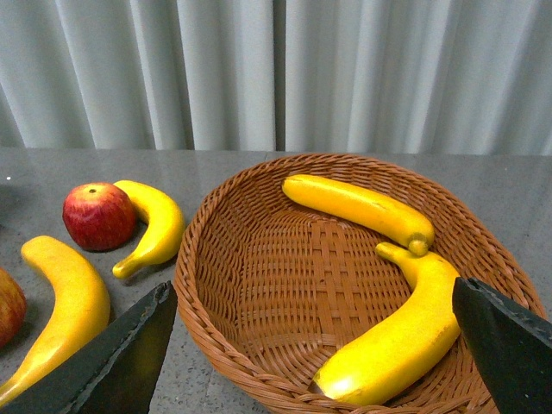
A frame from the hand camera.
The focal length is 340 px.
**Assuming the axes x right, y down, z forward, what is the location of the red-and-yellow apple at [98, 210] in millimeters relative to the camera?**
(-182, 0, 350)

